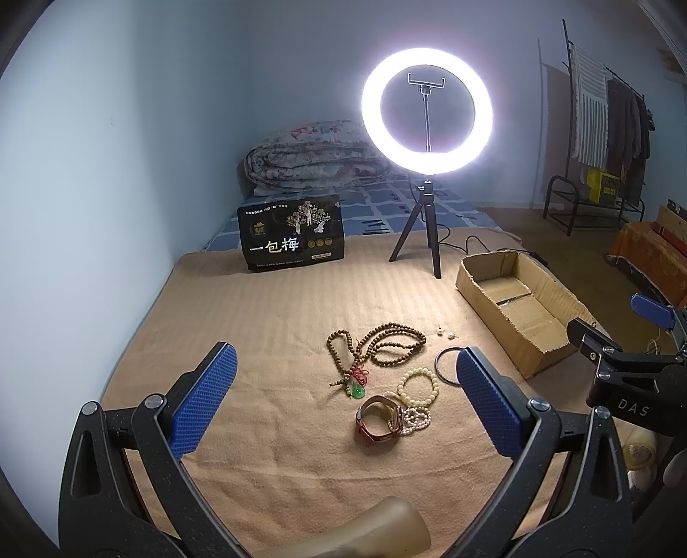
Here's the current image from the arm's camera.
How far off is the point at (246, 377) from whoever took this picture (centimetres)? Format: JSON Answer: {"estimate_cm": 35.3}
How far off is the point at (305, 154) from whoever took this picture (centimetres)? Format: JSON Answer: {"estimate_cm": 114.8}
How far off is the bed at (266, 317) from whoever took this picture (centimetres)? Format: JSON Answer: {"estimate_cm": 46.7}
